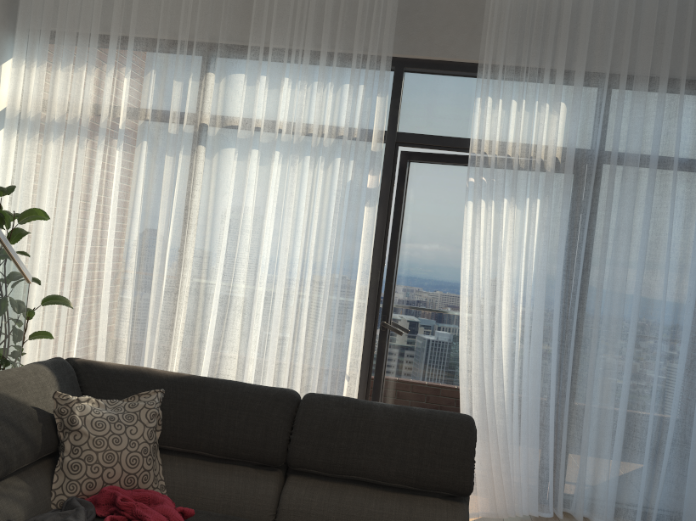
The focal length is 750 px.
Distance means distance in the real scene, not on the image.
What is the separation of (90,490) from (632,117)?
10.8 ft

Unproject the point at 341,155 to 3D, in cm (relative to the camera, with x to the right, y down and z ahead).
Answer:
(-4, -60, 429)

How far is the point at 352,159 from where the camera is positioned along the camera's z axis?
4.40 metres

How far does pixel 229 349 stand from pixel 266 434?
73.3 inches

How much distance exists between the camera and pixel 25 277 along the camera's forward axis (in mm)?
2924

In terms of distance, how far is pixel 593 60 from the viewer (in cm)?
412

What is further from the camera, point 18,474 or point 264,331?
point 264,331

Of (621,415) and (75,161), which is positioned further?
(75,161)

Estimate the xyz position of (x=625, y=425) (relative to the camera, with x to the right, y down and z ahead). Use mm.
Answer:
(1512, 901, 4179)

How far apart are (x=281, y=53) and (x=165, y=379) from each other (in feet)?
7.34

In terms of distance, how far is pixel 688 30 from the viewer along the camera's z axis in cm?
409

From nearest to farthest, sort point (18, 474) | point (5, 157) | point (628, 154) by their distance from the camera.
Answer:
point (18, 474) < point (628, 154) < point (5, 157)

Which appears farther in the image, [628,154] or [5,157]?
[5,157]

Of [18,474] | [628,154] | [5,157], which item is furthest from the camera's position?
[5,157]

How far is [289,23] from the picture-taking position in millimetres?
4334

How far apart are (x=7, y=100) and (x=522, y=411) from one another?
3544mm

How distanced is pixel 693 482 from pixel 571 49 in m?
2.43

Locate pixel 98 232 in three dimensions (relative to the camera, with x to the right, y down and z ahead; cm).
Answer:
(-149, -17, 443)

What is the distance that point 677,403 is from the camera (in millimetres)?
4077

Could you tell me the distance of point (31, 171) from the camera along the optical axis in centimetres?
446

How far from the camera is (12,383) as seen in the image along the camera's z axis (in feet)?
7.98

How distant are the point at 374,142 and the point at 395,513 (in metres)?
2.29

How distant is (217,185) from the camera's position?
14.6ft
